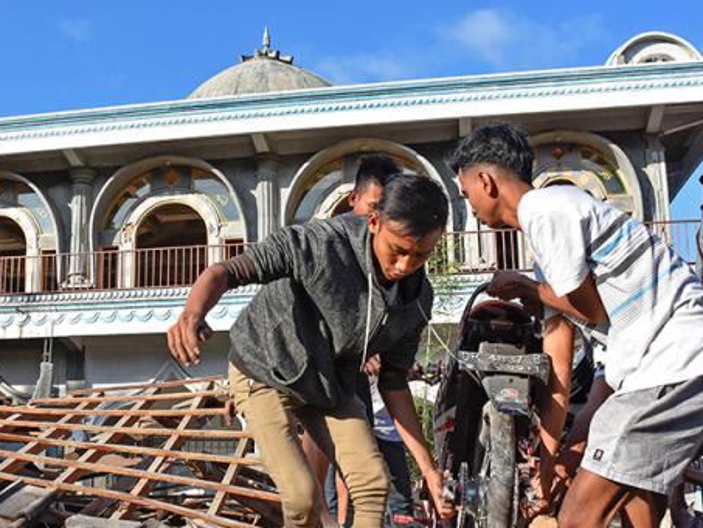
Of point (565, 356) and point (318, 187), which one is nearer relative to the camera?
point (565, 356)

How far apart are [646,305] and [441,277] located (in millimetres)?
10121

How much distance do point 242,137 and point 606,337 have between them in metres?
13.6

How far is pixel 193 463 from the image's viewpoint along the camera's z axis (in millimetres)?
5780

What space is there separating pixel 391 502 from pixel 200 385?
1.98 metres

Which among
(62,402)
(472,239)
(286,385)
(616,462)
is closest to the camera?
(616,462)

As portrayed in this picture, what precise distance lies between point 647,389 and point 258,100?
13785 millimetres

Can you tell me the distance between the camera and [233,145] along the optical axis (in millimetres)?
16475

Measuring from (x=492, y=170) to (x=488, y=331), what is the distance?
22.9 inches

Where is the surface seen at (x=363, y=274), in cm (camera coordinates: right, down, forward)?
(4, 3, 305)

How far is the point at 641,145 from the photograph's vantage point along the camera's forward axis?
1625 centimetres

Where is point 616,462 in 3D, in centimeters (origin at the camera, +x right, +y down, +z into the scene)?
(72, 54, 253)

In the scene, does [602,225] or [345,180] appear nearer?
[602,225]

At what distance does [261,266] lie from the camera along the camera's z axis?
9.56 ft

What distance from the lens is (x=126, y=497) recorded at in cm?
460

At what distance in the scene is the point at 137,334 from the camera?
51.9ft

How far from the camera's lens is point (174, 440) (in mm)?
5444

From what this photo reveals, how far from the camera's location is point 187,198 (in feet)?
54.8

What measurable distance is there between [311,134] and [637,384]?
13.7 meters

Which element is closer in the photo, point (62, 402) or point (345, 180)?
point (62, 402)

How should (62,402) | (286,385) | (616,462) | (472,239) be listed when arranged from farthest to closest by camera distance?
(472,239)
(62,402)
(286,385)
(616,462)

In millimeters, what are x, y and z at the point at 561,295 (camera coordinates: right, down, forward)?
(601, 93, 2668)

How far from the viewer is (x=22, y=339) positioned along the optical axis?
15953 mm
